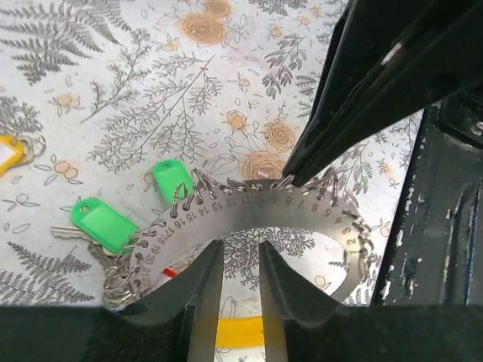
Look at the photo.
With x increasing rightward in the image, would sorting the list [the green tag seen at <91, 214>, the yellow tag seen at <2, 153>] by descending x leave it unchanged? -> yes
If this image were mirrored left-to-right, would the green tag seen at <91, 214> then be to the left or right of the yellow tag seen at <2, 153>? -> left
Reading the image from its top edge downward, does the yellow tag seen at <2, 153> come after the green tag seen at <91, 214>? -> no
